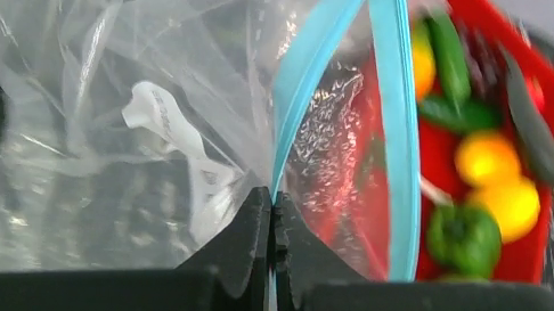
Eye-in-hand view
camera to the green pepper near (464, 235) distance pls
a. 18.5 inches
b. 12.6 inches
a
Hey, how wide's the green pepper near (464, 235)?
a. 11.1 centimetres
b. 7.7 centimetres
b
